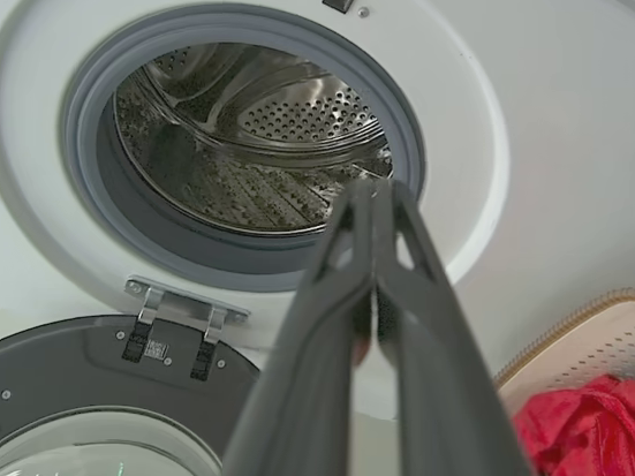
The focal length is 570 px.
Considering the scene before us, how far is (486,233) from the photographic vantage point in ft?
1.876

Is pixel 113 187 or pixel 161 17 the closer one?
pixel 161 17

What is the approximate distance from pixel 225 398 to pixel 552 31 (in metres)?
0.501

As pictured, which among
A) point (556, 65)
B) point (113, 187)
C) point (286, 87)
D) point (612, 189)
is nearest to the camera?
point (556, 65)

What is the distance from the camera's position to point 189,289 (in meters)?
0.687

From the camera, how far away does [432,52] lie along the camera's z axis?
450 millimetres

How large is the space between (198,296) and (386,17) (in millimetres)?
402

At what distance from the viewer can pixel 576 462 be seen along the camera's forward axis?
554 mm

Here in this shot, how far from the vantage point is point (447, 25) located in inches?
16.47

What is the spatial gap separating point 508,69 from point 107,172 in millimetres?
400

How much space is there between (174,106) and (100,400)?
19.33 inches

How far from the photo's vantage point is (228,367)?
26.67 inches

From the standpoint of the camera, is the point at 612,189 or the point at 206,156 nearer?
the point at 612,189

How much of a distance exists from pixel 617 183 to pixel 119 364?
53.5 cm

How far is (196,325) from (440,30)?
0.442m

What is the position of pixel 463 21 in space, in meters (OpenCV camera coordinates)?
(0.110, -0.165, 0.410)

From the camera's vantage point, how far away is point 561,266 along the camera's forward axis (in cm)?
59.7

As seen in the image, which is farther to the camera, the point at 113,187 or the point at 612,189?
the point at 113,187

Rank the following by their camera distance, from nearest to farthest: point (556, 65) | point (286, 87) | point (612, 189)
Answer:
point (556, 65) < point (612, 189) < point (286, 87)

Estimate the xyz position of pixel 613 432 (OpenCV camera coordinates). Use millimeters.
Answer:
(273, 179, 529)

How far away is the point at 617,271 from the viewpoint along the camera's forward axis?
59.9 centimetres

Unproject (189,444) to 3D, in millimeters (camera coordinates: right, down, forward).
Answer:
(-131, 210, 635)

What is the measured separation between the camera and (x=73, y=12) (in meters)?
0.449
